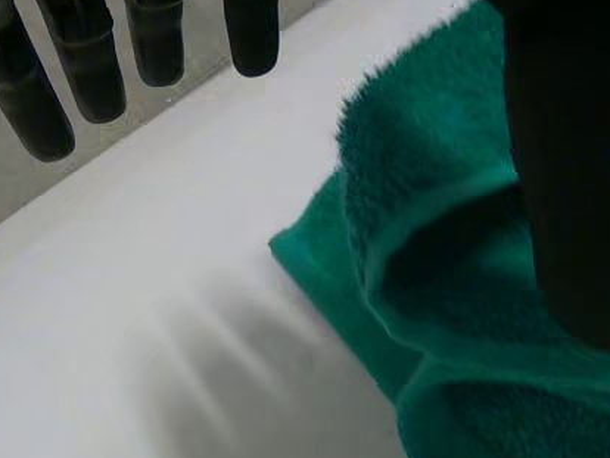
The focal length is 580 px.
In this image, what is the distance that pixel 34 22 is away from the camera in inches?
23.41

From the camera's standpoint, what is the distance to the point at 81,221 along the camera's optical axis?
47.8 centimetres

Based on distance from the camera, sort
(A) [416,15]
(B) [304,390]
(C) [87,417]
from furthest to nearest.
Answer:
(A) [416,15] → (C) [87,417] → (B) [304,390]

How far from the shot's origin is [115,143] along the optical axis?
2.170ft

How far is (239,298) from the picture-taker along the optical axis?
0.885 ft

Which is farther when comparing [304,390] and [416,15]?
[416,15]

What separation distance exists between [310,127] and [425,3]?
19.7 cm

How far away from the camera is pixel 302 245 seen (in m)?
0.270

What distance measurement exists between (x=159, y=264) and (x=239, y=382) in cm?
13.9

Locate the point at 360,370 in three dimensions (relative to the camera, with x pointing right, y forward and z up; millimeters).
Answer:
(19, 199, -49)

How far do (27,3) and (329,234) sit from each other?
19.50 inches

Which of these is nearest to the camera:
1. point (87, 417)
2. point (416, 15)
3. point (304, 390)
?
point (304, 390)

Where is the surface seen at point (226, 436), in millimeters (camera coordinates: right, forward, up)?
(-28, 200, -74)

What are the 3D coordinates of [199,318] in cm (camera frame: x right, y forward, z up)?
(-5.0, 27.1, -4.3)

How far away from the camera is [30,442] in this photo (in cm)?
24.9

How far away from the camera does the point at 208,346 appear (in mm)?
249

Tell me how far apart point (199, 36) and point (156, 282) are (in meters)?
0.445

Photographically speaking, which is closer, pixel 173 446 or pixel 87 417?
pixel 173 446

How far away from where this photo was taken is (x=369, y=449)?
0.170 meters

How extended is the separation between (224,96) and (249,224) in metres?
0.301

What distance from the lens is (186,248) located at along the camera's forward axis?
0.339m

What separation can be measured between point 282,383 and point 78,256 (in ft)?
0.846
